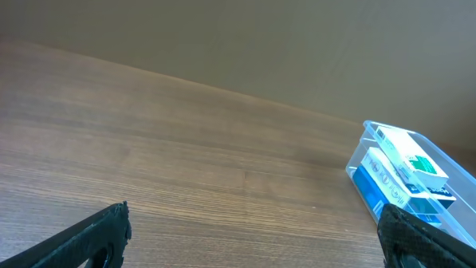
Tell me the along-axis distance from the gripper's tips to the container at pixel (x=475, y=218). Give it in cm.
19.0 centimeters
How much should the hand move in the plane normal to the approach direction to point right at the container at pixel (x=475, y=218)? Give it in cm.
Right: 30.3 centimeters, then down: 19.9 centimeters
